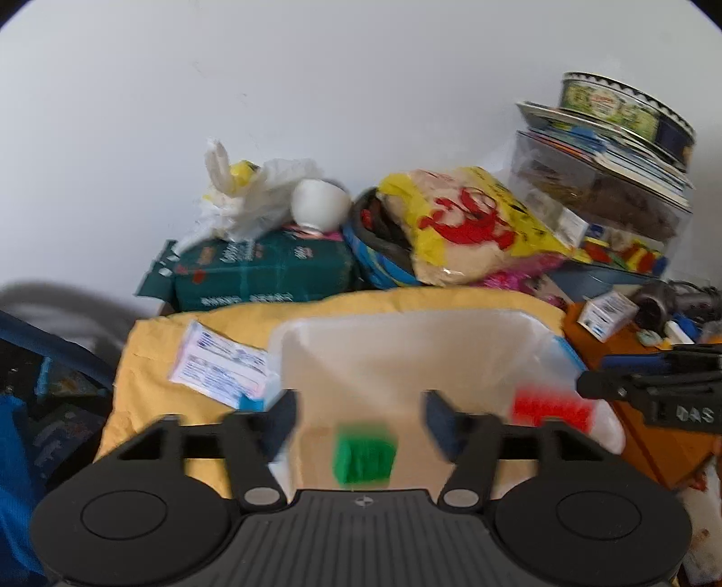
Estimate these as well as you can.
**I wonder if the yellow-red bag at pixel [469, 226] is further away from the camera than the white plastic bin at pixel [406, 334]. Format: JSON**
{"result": true}

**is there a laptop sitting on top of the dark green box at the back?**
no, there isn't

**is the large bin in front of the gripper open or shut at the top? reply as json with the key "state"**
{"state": "open"}

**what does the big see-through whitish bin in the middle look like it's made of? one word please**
plastic

